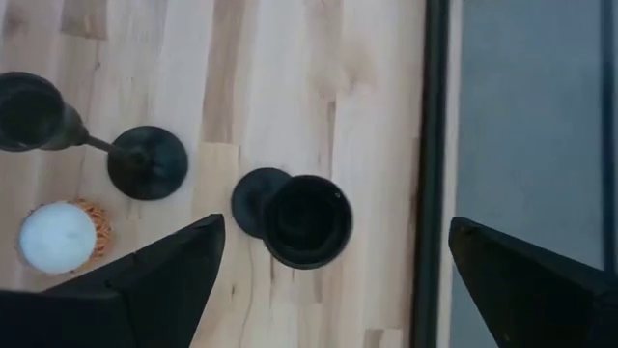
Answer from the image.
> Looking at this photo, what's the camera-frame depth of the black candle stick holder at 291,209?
It's roughly 11.1 cm from the lens.
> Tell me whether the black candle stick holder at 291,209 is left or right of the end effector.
left
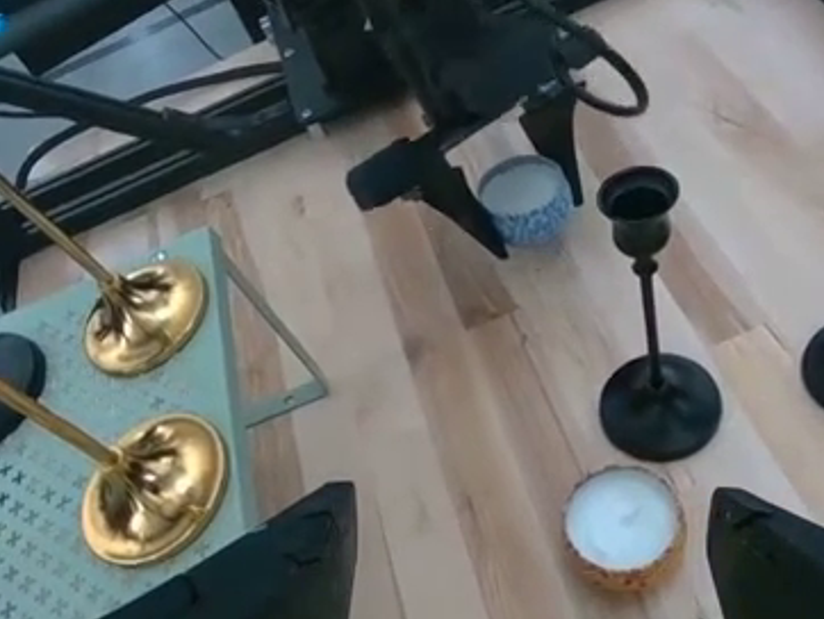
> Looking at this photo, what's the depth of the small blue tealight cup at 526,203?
It's roughly 48.8 cm from the lens.
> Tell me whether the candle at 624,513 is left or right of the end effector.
right
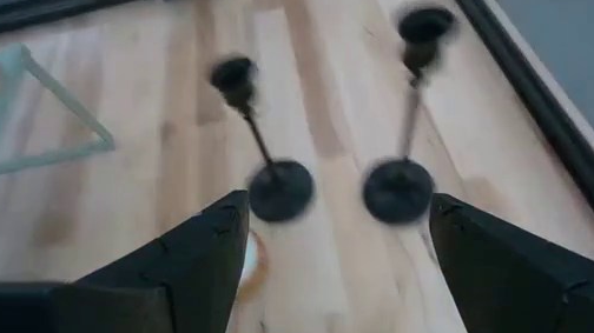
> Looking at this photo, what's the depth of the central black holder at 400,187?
It's roughly 35.4 cm from the lens.
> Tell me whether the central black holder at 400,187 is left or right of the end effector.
right
